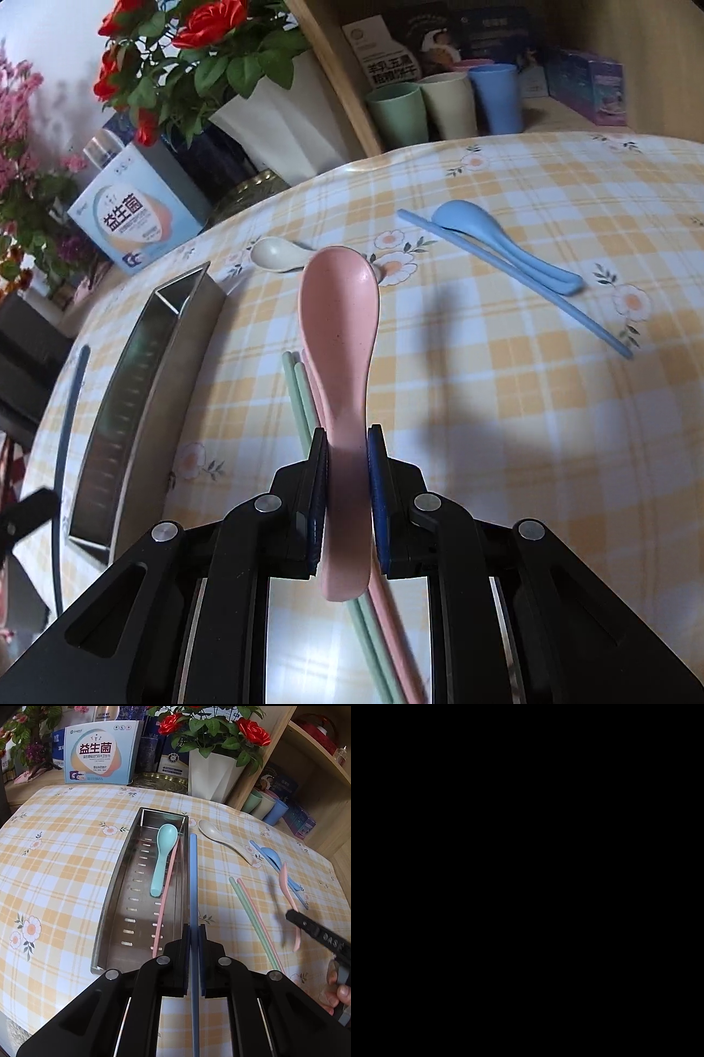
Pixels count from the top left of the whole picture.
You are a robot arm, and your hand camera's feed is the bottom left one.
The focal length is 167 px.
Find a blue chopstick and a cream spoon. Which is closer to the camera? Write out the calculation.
Blue chopstick: pixel (193, 879), depth ≈ 14.5 cm
Cream spoon: pixel (224, 841), depth ≈ 35.0 cm
Comparison: 14.5 < 35.0
Closer: blue chopstick
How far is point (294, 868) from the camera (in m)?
0.408
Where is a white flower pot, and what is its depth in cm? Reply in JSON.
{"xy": [211, 776], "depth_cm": 37.9}
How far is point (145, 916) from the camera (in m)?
0.213
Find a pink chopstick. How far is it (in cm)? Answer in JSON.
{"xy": [165, 895], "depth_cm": 23.7}
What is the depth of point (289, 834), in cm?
60.7
